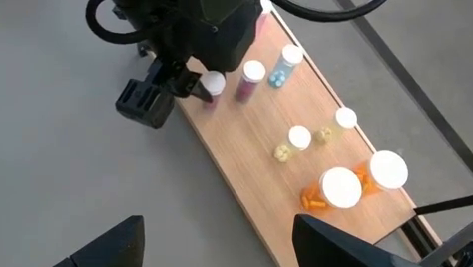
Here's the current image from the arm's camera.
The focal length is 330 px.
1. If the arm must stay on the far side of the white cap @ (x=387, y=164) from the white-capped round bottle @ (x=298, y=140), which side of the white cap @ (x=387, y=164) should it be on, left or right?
right
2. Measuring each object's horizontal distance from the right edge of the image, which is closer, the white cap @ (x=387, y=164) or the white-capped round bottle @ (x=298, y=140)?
the white cap
